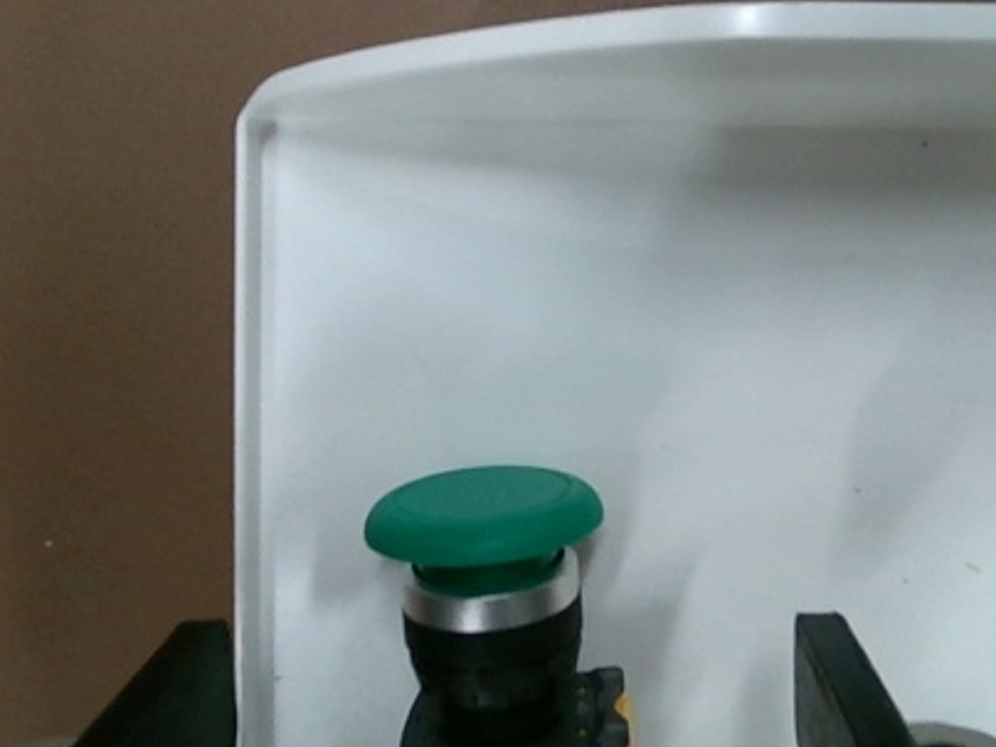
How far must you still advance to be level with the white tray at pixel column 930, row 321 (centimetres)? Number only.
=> 1.5
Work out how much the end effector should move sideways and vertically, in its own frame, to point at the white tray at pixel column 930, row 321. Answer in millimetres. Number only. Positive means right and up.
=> +75, +52
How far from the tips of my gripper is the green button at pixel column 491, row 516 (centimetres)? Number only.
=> 3.1
